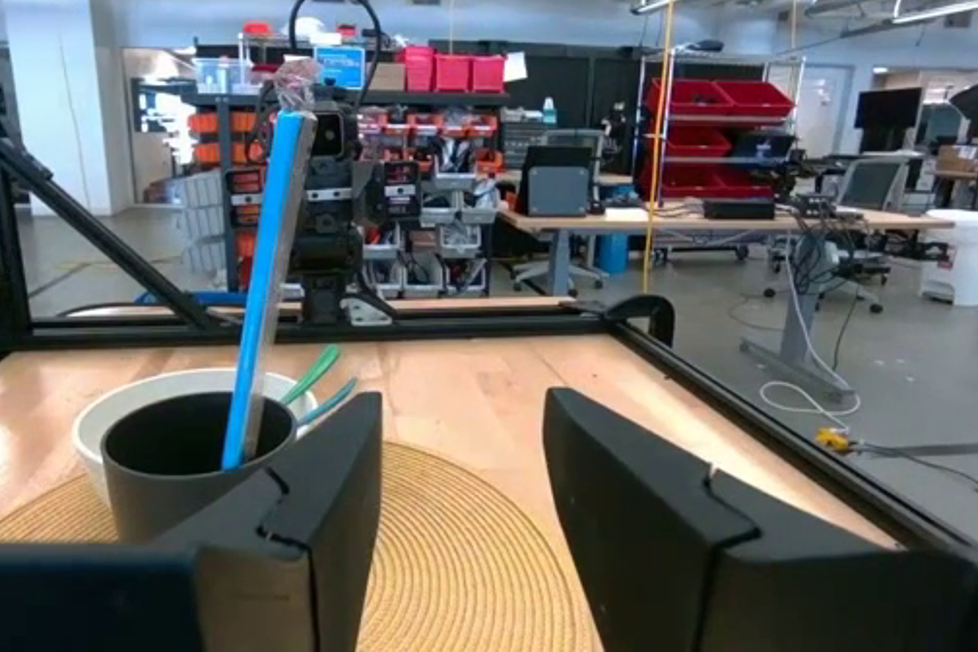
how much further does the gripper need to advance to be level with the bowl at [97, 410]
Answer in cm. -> 26.0
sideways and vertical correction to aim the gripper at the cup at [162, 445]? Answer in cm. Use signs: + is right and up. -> [-11.6, -9.8]
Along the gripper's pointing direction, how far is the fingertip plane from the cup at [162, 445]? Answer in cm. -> 13.8
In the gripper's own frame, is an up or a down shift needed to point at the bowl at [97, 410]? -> down
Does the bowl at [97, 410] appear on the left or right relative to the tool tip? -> left
